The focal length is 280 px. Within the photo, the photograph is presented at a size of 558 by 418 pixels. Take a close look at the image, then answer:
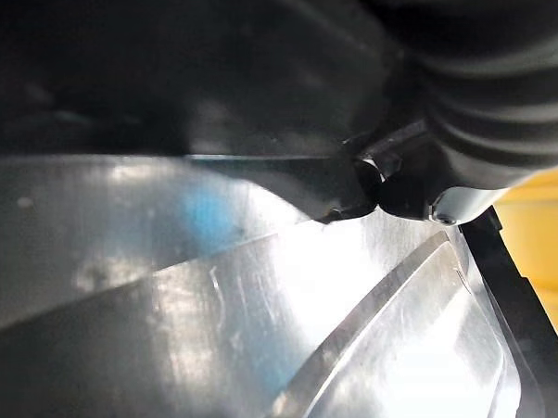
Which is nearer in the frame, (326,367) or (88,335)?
(88,335)

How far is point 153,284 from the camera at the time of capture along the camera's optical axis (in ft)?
0.275

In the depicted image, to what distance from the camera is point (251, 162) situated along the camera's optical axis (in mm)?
110

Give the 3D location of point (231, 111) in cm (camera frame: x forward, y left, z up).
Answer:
(8.6, 1.4, 2.9)

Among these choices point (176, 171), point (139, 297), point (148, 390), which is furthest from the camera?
point (176, 171)

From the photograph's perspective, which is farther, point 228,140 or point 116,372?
point 228,140

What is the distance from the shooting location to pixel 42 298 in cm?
6.8

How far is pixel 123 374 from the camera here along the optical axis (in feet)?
0.199

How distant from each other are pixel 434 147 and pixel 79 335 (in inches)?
4.03

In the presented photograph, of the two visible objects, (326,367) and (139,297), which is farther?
(326,367)

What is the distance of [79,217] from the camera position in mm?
80

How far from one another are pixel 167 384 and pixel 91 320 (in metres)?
0.026

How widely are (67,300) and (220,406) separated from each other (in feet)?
0.153

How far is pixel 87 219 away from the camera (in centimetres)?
8.1

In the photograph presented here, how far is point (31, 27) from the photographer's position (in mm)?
52

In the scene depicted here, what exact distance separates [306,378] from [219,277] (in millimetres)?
47

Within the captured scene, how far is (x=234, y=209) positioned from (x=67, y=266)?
0.166ft

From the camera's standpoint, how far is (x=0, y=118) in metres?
0.059

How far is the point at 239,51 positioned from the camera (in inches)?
2.57

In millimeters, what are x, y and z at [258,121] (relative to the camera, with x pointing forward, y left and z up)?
(93, 7, 28)

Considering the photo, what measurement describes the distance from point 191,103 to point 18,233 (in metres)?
0.053

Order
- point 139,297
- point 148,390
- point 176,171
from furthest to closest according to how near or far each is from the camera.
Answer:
point 176,171 > point 139,297 > point 148,390

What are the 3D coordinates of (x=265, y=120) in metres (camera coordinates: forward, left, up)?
(0.094, 0.004, 0.029)
